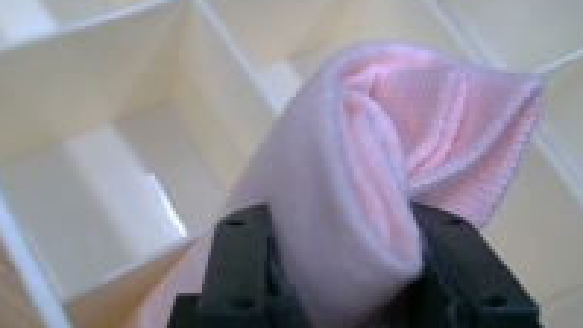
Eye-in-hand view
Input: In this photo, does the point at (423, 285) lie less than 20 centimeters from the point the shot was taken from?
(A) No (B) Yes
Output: (B) Yes
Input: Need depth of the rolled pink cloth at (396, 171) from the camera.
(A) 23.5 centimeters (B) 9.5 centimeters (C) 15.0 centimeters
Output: (B) 9.5 centimeters
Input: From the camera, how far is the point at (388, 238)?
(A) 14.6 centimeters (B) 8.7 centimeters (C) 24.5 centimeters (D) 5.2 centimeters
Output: (B) 8.7 centimeters
